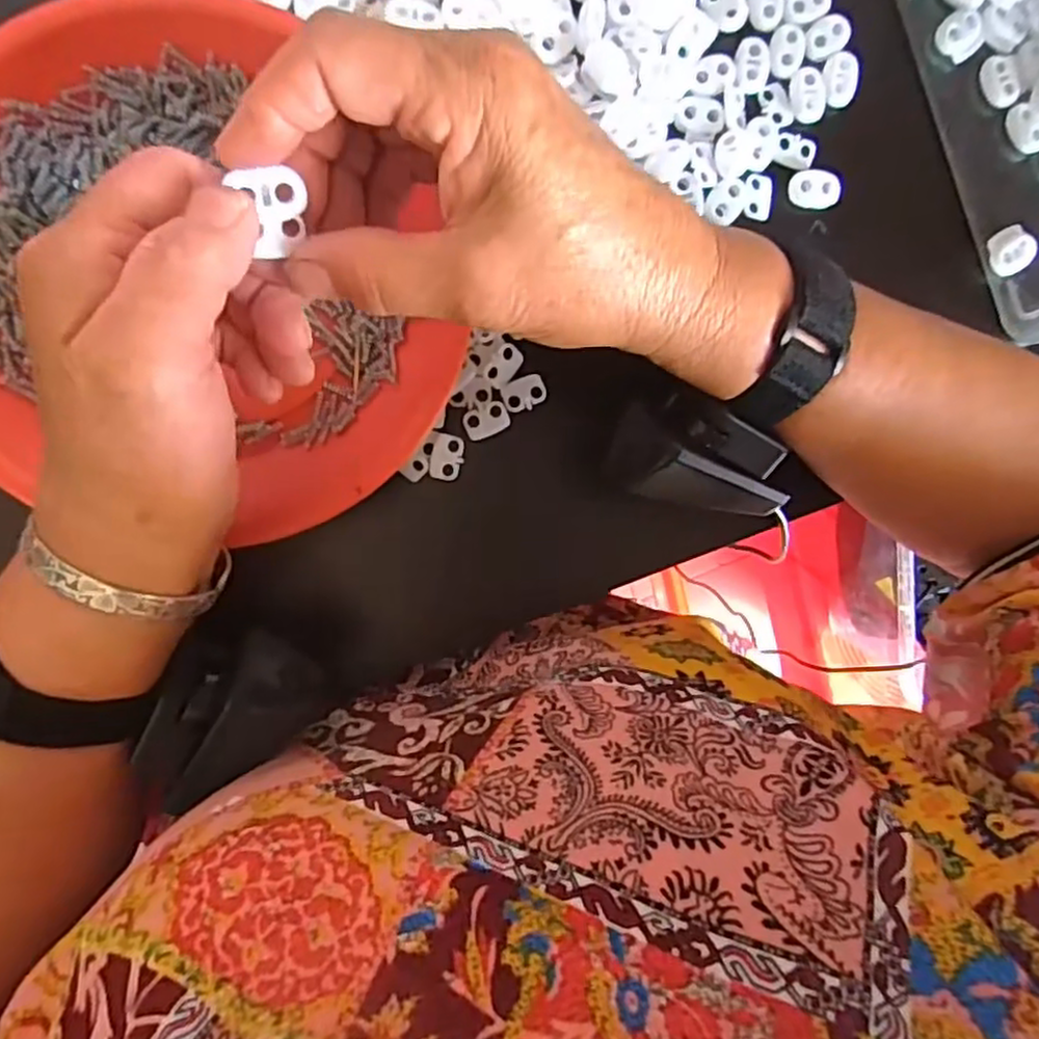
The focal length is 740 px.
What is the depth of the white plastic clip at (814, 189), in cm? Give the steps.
Opposite edges: (787, 189), (841, 189)
True span ≈ 2.4 cm
Apparent span = 841 - 787 = 54 px
Depth = focal length × true span / apparent span = 740 × 2.4 / 54 = 32.9 cm
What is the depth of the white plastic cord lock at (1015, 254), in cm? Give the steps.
Opposite edges: (989, 269), (1034, 236)
True span ≈ 2.5 cm
Apparent span = √((1034 - 989)² + (269 - 236)²) = 56 px
Depth = focal length × true span / apparent span = 740 × 2.5 / 56 = 33.0 cm
